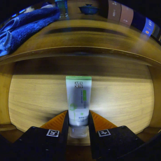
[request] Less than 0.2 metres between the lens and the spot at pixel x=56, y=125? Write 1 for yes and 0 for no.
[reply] 1
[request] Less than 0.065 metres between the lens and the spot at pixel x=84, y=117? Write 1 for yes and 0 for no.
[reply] 0
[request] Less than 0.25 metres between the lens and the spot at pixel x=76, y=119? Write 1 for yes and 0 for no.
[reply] 1
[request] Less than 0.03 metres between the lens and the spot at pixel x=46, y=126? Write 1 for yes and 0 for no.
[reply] 0
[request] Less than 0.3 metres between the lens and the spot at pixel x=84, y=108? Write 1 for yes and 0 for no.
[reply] 1
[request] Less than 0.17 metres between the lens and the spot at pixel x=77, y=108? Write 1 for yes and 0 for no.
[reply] 1
